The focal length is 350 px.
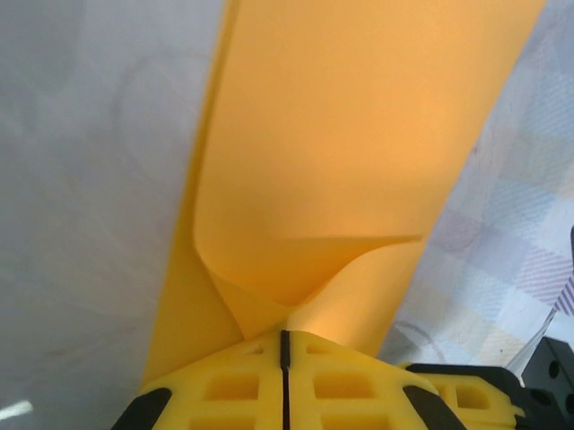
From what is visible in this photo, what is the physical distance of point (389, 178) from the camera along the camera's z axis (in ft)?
0.32

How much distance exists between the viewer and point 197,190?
60 mm

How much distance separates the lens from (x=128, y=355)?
0.07 meters

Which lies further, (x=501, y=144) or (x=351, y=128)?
(x=501, y=144)

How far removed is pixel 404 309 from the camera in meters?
0.14

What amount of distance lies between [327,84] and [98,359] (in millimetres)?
67

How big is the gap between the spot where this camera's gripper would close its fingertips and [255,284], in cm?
2.4

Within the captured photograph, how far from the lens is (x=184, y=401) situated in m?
0.06

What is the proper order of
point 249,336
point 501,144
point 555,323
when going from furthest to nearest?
point 555,323, point 501,144, point 249,336

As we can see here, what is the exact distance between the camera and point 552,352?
0.14m

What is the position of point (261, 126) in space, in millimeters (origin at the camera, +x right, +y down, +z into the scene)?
(-4, -16, 64)

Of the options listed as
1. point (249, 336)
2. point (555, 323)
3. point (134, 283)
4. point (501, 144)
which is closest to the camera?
point (134, 283)

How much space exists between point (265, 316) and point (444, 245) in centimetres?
9.1

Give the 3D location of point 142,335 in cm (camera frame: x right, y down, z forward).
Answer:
(-2.6, 2.2, 6.5)

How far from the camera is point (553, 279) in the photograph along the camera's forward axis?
1.315 ft

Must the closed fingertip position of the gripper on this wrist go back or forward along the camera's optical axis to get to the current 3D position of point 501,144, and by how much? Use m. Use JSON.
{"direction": "forward", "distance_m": 0.045}

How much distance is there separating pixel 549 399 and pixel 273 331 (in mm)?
105

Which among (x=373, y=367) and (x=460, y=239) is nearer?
(x=373, y=367)

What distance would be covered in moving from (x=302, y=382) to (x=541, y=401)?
110mm

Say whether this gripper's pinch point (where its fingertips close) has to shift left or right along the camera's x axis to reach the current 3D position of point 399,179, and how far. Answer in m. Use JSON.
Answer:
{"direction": "right", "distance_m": 0.033}

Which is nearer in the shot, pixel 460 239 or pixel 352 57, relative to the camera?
pixel 352 57

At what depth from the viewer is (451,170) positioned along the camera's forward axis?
0.390ft

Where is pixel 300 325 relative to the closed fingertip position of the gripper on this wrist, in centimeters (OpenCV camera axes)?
(0.4, -0.5, 0.5)

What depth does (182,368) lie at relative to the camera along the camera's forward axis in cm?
6.9

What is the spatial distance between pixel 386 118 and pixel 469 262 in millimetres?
119

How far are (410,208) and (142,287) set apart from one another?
0.08 metres

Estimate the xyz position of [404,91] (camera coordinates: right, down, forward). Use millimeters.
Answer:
(30, -30, 86)
